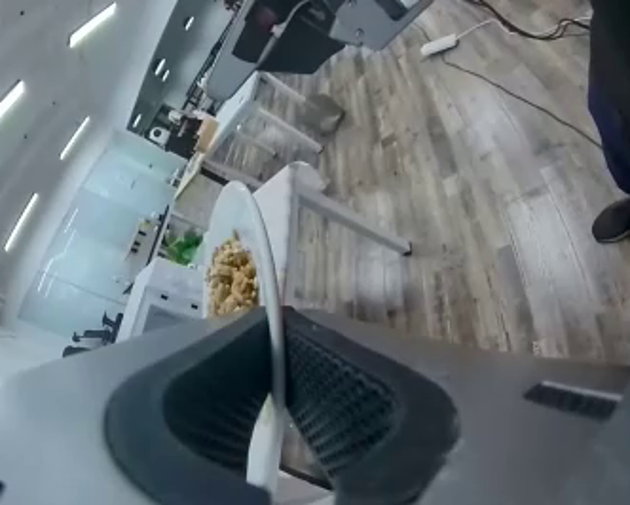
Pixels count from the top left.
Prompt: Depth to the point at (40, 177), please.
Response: I'd say 3.99 m.

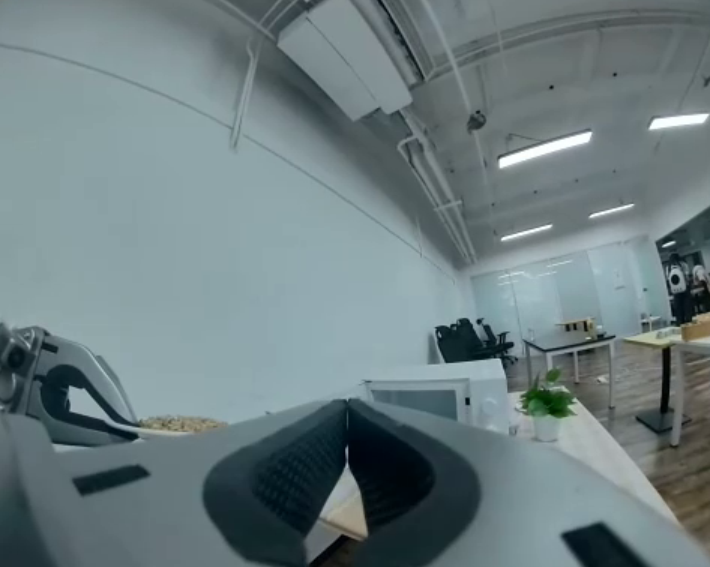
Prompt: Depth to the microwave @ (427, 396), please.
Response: I'd say 0.63 m.

